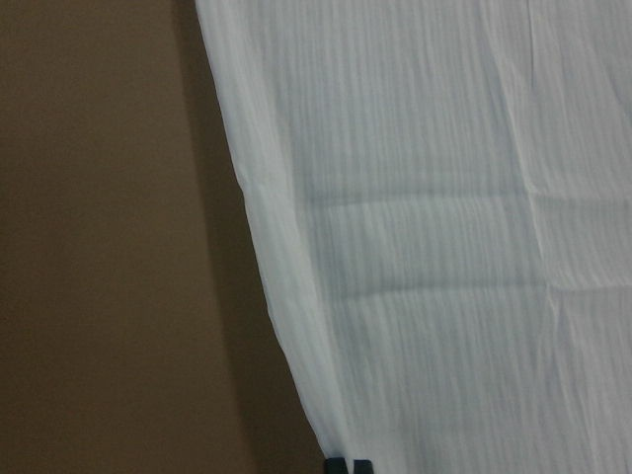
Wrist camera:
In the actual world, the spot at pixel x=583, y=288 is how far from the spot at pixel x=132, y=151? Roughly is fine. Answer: 0.21 meters.
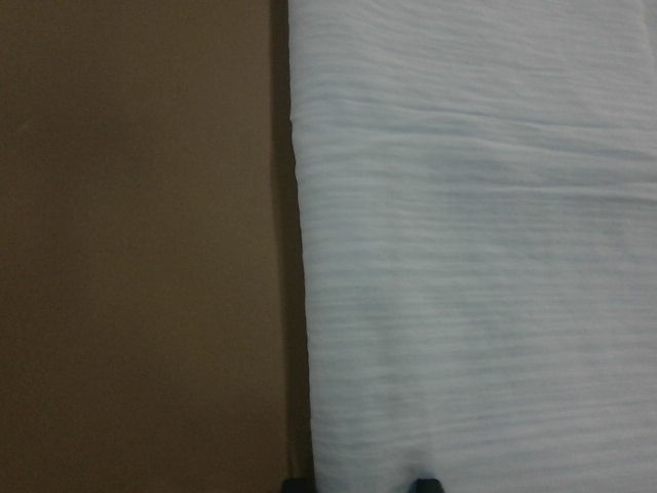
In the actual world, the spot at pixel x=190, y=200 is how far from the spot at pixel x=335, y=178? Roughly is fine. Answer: 0.05 meters.
